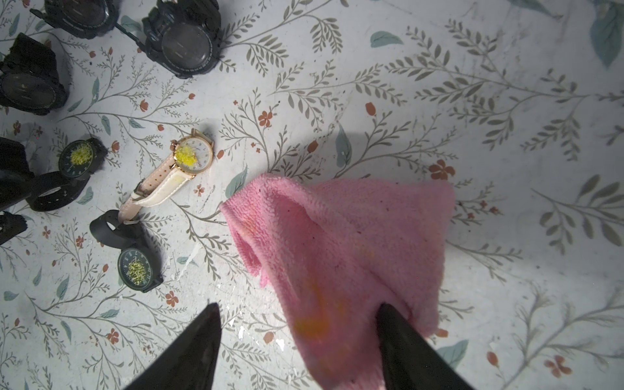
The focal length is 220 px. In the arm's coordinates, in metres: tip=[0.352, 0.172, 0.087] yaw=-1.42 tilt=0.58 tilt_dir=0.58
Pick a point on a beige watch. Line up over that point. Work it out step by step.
Beige watch: at (189, 160)
Going straight down, the gripper lands at: (330, 267)
Gap right in the image ≈ -0.115 m
Gap up in the image ≈ 0.079 m
Image right, in the arm's axes = (cos(yaw), sin(yaw)) = (cos(-1.42), sin(-1.42)) = (0.150, -0.989)
Image up, in the arm's axes = (-sin(yaw), cos(yaw)) = (0.989, 0.150)
Move = gap right × image right + gap up × image up = -0.115 × (0.150, -0.989) + 0.079 × (0.989, 0.150) = (0.061, 0.126) m
Goal = tip + move = (0.352, 0.172) + (0.061, 0.126) = (0.413, 0.298) m
Distance to move = √(0.061² + 0.126²) = 0.140 m
Lined up already (within 0.02 m)? 0.140 ≥ 0.02, so no
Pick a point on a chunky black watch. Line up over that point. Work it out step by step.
Chunky black watch: at (87, 18)
Going straight down, the gripper lands at: (330, 267)
Gap right in the image ≈ -0.244 m
Gap up in the image ≈ 0.220 m
Image right, in the arm's axes = (cos(yaw), sin(yaw)) = (cos(-1.42), sin(-1.42)) = (0.150, -0.989)
Image up, in the arm's axes = (-sin(yaw), cos(yaw)) = (0.989, 0.150)
Move = gap right × image right + gap up × image up = -0.244 × (0.150, -0.989) + 0.220 × (0.989, 0.150) = (0.181, 0.274) m
Goal = tip + move = (0.352, 0.172) + (0.181, 0.274) = (0.533, 0.446) m
Distance to move = √(0.181² + 0.274²) = 0.328 m
Lined up already (within 0.02 m)? 0.328 ≥ 0.02, so no
